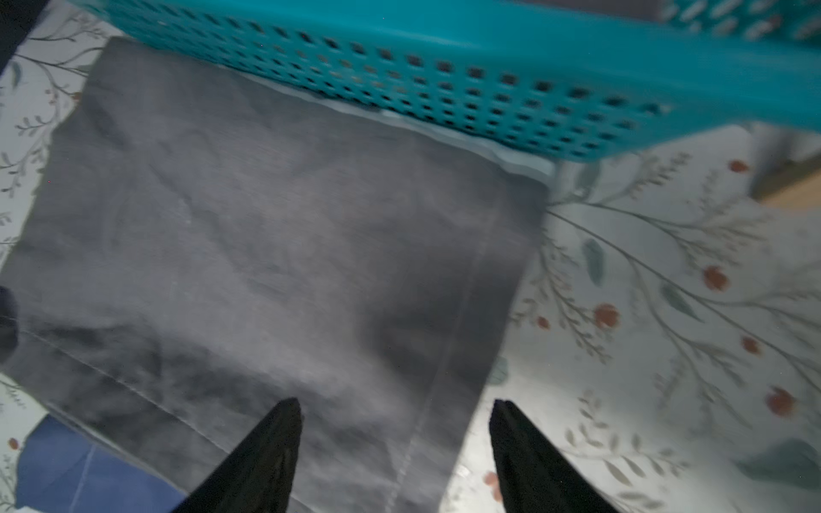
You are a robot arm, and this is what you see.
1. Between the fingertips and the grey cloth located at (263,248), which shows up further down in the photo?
The fingertips.
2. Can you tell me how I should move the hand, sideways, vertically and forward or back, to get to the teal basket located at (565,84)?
0.048 m right, 0.092 m up and 0.034 m forward.
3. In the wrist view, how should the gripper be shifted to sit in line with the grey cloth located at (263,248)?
0.069 m left and 0.026 m up.
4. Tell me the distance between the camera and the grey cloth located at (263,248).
Around 0.142 m.
